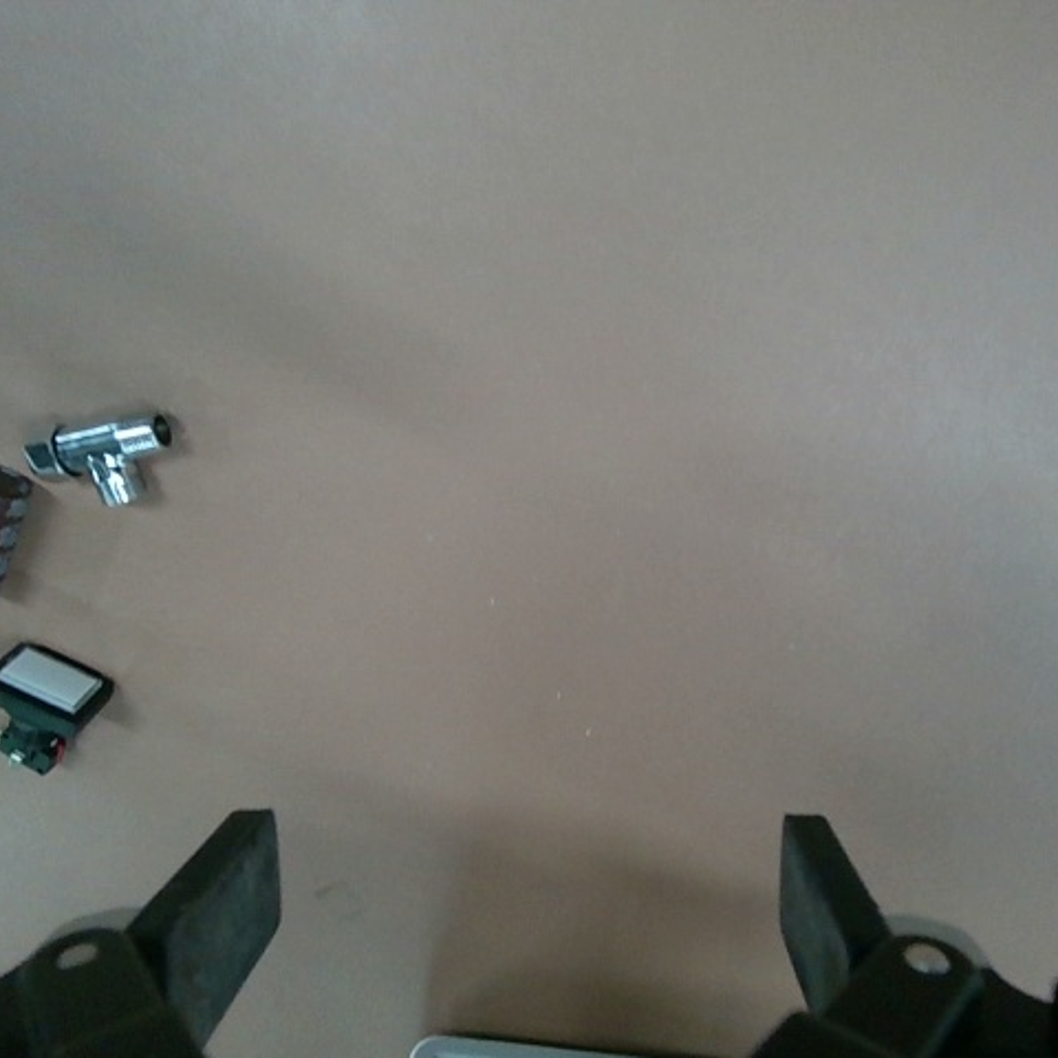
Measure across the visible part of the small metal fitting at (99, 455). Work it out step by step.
Real size ≈ 3.7 cm
Edges: (95, 423), (107, 506)
Apparent size = √((107 - 95)² + (506 - 423)²) = 84 px
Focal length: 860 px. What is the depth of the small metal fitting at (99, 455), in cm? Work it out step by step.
Depth = focal length × real size / apparent size = 860 × 3.7 / 84 = 37.9 cm
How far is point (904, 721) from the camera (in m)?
0.429
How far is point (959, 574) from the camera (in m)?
0.404
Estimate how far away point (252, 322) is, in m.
0.373
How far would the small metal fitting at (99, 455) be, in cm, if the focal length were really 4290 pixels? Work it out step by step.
Depth = focal length × real size / apparent size = 4290 × 3.7 / 84 = 189.0 cm
